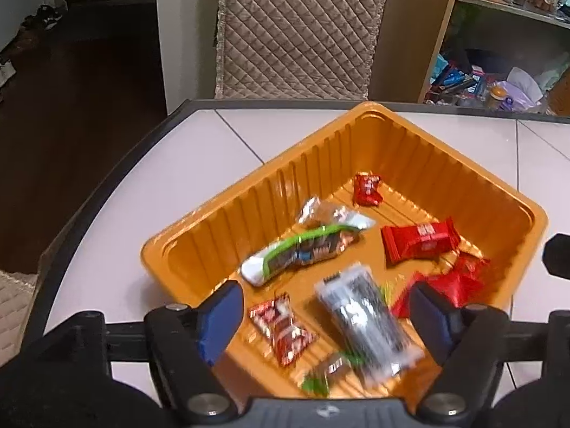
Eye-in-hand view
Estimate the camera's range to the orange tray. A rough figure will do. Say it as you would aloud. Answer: Fifteen inches
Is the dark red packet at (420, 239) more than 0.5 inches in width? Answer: Yes
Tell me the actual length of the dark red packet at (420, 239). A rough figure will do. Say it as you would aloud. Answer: Three inches
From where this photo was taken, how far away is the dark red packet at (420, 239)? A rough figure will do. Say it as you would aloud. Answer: Thirteen inches
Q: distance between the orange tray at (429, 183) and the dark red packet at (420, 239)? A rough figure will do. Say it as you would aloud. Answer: Three inches
